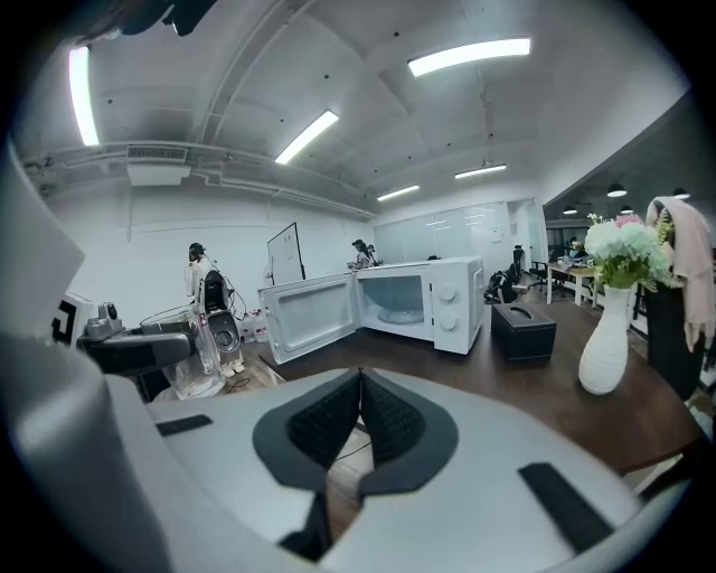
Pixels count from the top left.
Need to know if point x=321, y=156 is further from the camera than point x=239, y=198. Yes.
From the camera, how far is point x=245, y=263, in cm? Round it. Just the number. 296
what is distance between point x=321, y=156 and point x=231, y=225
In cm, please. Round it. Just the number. 269
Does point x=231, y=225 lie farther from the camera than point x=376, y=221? No.
